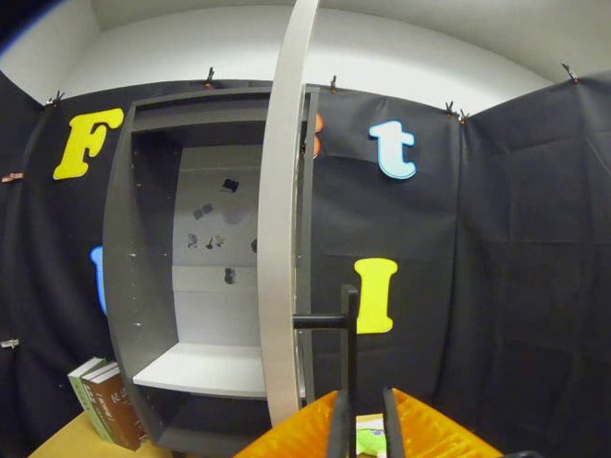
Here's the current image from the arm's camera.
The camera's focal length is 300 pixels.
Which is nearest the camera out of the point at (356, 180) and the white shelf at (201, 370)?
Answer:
the white shelf at (201, 370)
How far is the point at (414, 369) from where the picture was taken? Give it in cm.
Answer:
Its depth is about 105.1 centimeters.
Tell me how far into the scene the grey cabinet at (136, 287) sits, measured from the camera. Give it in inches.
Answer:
Estimated at 22.5 inches.
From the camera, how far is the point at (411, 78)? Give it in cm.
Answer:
Depth: 121.6 centimeters.
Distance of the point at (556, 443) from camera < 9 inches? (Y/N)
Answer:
N
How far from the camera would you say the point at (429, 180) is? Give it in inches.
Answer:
Somewhere near 44.6 inches.
